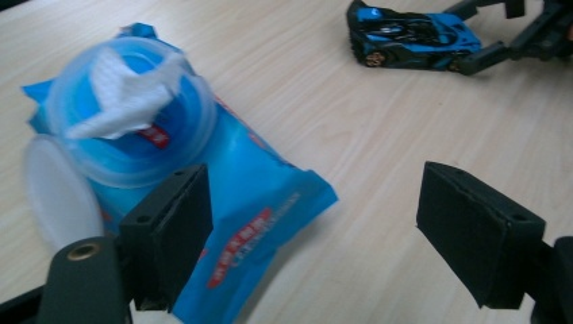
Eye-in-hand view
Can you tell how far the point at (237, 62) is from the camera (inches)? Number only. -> 11.6
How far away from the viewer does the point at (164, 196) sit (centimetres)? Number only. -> 7.8
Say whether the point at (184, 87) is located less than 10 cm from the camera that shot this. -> nope
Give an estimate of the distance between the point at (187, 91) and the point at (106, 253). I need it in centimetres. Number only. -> 10.7
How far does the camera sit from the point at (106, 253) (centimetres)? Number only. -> 6.2
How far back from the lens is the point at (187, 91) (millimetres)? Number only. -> 153
